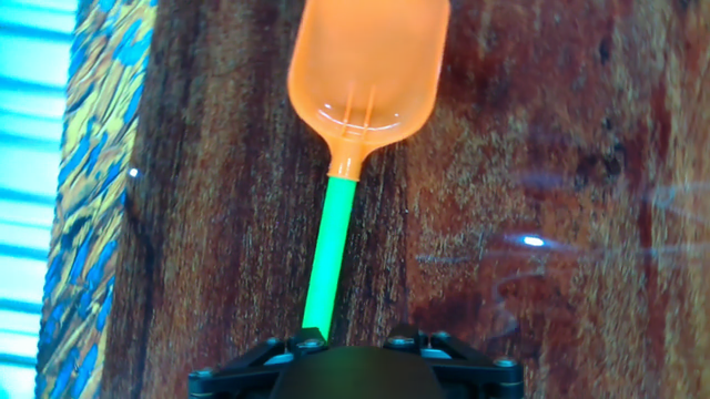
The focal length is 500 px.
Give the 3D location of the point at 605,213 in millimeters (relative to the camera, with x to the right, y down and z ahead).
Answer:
(183, 5, 374)

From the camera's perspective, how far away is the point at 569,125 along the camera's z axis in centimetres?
37.5

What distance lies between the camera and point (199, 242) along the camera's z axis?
37.5 cm

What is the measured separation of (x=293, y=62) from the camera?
0.346 metres

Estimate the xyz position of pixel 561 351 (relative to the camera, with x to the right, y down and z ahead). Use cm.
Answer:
(15.0, 10.8, 37.3)

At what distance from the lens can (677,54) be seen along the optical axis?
376 mm

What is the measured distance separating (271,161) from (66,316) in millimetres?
190

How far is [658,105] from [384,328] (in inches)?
10.43

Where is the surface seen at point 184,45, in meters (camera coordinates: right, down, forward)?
(-0.131, -0.121, 0.378)

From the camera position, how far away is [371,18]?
34.3 centimetres

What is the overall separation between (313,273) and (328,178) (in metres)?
0.067

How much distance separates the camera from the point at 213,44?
37.8cm

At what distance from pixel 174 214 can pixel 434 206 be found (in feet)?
0.636

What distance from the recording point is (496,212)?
0.375 meters

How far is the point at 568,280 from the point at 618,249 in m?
0.044

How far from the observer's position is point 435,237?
0.374 m

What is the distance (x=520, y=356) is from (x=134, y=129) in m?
0.334

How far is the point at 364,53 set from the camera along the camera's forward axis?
351 millimetres

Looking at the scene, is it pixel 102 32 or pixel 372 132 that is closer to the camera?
pixel 372 132

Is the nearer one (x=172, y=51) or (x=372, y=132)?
(x=372, y=132)
